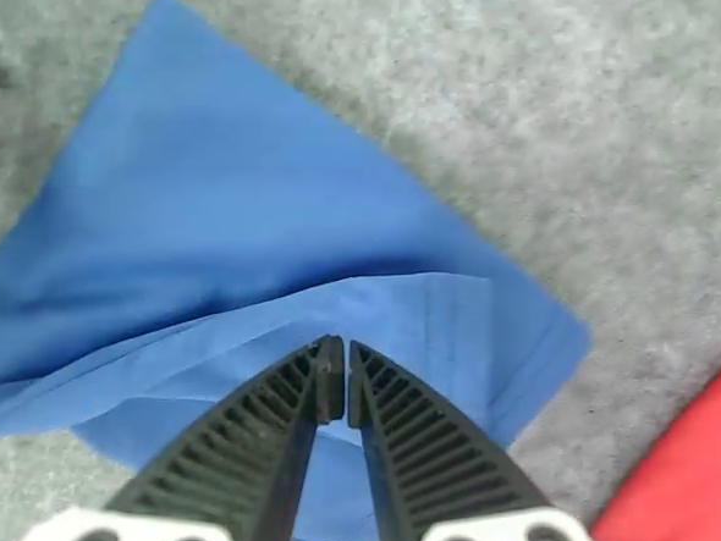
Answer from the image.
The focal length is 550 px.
Estimate the camera's range to the spot at (x=373, y=387). [cm] Digits only. Answer: 11.5
I'd like the distance from the camera to the spot at (x=672, y=379). [cm] Digits only. Answer: 21.2
From this vantage point, how far off is the spot at (x=716, y=150), in cm? Digits only. Answer: 18.7
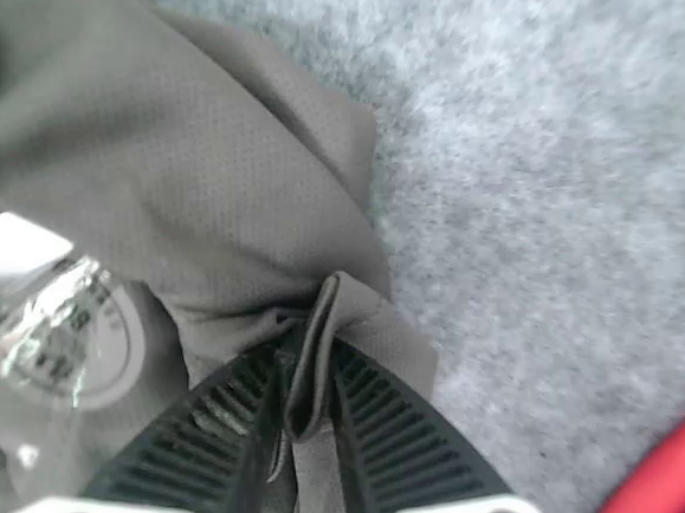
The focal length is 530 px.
Estimate the camera's range to the spot at (x=619, y=346). [cm] Digits only. Answer: 15.6
I'd like the distance from the camera to the spot at (x=499, y=151). [cm] Digits only. Answer: 13.7
From this vantage point, how far off is the spot at (x=515, y=415), in cm? Digits only. Answer: 16.4
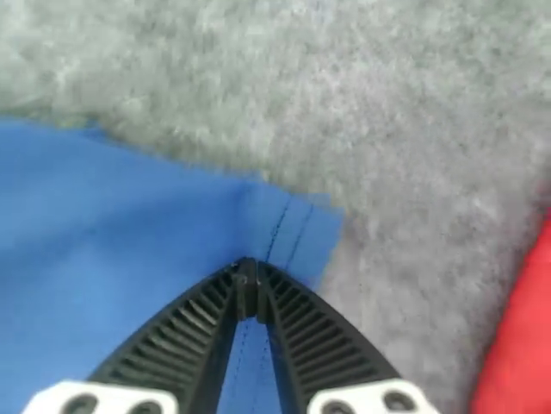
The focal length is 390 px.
Estimate the camera's range to the spot at (x=231, y=245). [cm] Digits only. Answer: 12.6
I'd like the distance from the camera to the spot at (x=504, y=216). [cm] Digits only. Answer: 13.3
From this vantage point, how far off is the spot at (x=30, y=115), in cm? Digits only. Answer: 11.7
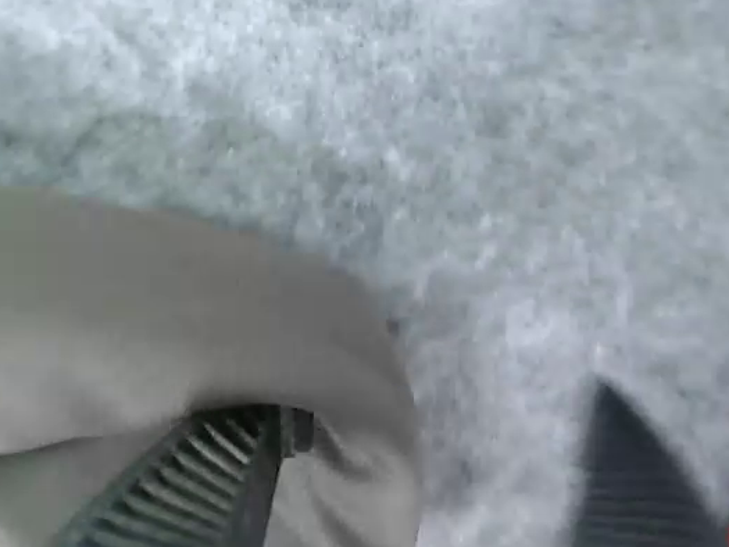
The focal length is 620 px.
Estimate the camera's range to the spot at (x=633, y=175). [cm] Digits only. Answer: 13.0
I'd like the distance from the camera to the spot at (x=152, y=110). [cm] Digits only. Answer: 12.5
From this vantage point, how far off is the spot at (x=554, y=2), in cm? Digits only. Answer: 11.5
